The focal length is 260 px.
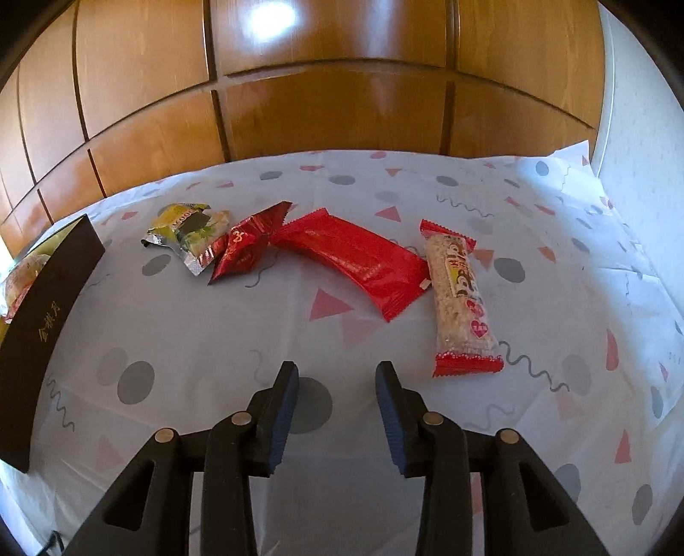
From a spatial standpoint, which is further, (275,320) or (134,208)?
(134,208)

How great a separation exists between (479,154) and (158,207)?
1.733 feet

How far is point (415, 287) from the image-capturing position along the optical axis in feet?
0.539

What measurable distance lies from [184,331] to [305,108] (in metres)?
0.386

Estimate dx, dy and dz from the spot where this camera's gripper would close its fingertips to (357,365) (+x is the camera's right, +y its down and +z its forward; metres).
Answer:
(0.009, -0.003, 0.001)

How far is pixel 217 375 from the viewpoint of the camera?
0.126 m

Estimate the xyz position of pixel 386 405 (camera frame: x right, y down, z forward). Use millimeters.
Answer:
(19, 41, 94)

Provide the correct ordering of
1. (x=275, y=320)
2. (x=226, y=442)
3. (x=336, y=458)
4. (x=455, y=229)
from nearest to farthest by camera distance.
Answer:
(x=226, y=442)
(x=336, y=458)
(x=275, y=320)
(x=455, y=229)

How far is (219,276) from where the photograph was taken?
177mm

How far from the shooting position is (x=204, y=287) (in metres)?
0.175

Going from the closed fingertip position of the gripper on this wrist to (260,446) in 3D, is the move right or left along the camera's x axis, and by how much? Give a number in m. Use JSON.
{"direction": "left", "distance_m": 0.024}

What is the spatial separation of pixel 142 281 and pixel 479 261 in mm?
281

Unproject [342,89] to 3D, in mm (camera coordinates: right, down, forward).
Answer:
(9, -329, 319)

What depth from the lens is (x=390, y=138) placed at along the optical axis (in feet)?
1.235

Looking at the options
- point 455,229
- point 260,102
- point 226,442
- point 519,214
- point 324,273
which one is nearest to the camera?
point 226,442

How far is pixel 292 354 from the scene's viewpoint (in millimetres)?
136

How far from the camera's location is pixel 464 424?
103mm

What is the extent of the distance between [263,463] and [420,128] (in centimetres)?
47.2

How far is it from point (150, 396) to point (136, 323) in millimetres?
65

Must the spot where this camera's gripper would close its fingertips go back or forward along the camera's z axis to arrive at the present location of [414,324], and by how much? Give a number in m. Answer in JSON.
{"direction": "forward", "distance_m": 0.019}

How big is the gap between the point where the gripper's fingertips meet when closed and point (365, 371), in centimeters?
1.3

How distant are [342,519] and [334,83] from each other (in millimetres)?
484

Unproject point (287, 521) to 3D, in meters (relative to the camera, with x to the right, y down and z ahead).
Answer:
(-0.020, 0.090, 0.076)

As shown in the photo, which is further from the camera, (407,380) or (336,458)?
(407,380)

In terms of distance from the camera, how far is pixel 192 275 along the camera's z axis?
184 millimetres

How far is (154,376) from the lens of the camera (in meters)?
0.123
